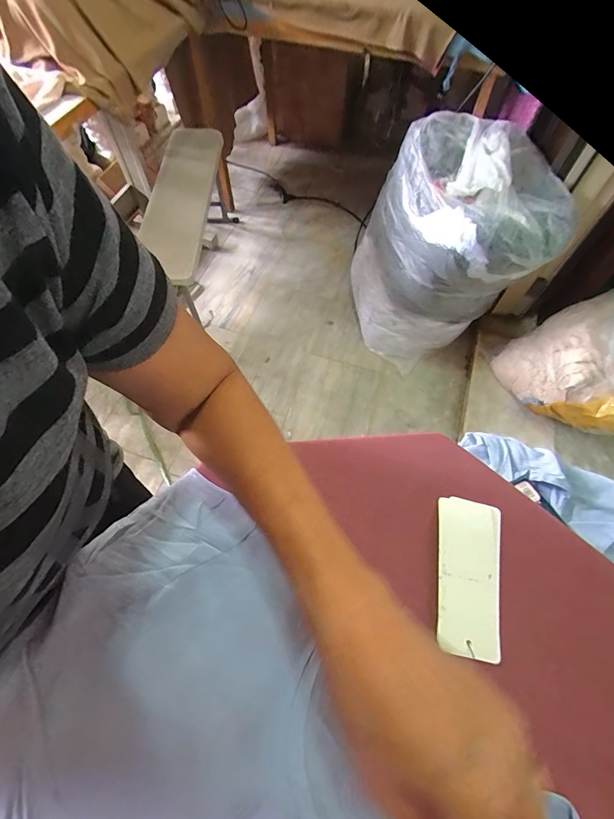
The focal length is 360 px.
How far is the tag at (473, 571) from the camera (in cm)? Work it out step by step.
Endpoints: (468, 500), (468, 658)
Physical span: about 13.2 cm
Apparent span = 658 - 500 = 158 px
Distance from the camera = focal length * physical span / apparent span = 360 * 13.2 / 158 = 30.1 cm
